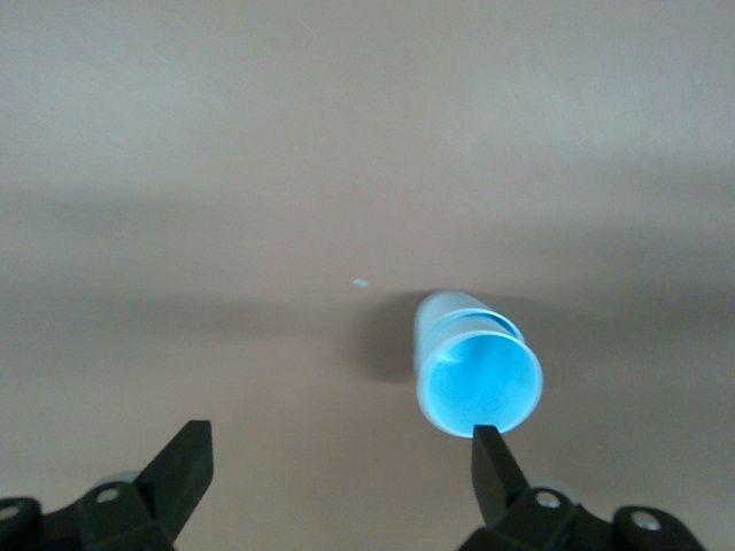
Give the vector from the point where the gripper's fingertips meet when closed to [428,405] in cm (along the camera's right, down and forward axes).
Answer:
(4.7, 1.8, 12.0)

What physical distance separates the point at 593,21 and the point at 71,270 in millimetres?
466

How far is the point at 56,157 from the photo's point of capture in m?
0.35

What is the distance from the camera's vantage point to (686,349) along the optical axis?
1.337 ft

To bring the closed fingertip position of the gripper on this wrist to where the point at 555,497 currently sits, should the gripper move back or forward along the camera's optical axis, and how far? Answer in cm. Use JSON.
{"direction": "back", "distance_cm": 6.0}

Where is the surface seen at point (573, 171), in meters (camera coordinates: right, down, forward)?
(0.166, -0.089, 0.364)

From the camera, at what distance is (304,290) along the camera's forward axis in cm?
38.5

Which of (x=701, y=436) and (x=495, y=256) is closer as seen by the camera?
(x=495, y=256)

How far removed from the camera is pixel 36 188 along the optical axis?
35.8cm

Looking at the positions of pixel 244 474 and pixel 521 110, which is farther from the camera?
pixel 244 474

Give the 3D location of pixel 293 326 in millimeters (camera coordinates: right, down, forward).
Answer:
(-69, 41, 394)

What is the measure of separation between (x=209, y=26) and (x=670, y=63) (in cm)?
35.5

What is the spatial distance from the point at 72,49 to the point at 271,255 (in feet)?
0.70

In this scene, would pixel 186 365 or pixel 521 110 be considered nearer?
pixel 521 110

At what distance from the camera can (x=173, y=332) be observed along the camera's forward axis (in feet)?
1.29

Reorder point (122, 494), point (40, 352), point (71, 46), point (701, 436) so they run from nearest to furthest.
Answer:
point (122, 494) < point (71, 46) < point (40, 352) < point (701, 436)

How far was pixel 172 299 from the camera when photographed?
38.5 cm

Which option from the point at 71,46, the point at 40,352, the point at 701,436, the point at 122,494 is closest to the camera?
the point at 122,494

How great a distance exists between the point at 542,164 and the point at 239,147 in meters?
0.24

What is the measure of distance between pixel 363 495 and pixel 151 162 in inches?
14.30

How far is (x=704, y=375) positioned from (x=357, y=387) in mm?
326

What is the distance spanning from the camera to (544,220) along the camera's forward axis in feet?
1.23

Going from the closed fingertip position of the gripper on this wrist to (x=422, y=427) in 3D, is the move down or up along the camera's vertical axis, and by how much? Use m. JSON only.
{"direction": "down", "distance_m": 0.078}

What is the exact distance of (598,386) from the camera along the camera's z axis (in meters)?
0.41

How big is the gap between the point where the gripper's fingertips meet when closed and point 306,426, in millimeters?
272

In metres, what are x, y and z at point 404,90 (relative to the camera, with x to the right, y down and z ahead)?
(0.026, -0.148, 0.345)

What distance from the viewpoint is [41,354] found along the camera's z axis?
1.298ft
